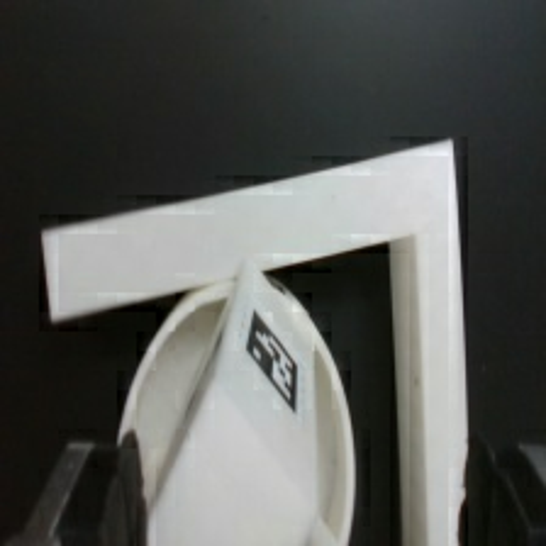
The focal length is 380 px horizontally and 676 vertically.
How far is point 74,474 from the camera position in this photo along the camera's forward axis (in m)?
0.071

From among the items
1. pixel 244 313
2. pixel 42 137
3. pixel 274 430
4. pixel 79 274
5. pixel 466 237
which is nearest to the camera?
pixel 274 430

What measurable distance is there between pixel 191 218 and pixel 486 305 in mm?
156

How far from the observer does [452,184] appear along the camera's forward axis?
0.169 metres

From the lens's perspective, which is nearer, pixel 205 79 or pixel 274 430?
pixel 274 430

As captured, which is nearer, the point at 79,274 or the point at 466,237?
the point at 79,274

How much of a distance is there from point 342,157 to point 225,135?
0.058 metres

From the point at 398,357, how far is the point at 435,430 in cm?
2.9

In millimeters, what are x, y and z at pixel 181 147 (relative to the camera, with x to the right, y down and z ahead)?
(-45, -32, 184)

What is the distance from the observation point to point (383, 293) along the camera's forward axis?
199 millimetres

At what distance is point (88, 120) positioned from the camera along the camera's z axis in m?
0.178

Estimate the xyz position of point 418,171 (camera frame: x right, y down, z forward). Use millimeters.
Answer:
(61, -24, 167)

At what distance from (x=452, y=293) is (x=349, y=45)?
8.3cm

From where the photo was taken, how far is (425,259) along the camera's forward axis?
16.9 cm

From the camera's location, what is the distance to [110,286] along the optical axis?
0.503 ft

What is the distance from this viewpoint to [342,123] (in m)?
0.192

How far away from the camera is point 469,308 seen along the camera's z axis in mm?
205

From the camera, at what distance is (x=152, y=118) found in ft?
0.595

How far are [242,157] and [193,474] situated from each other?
0.108 m

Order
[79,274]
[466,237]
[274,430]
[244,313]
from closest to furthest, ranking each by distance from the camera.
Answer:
[274,430] → [244,313] → [79,274] → [466,237]

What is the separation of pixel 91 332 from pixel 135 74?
7.1 centimetres

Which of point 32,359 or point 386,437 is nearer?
point 32,359

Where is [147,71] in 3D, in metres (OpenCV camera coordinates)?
(-0.060, -0.052, 0.180)
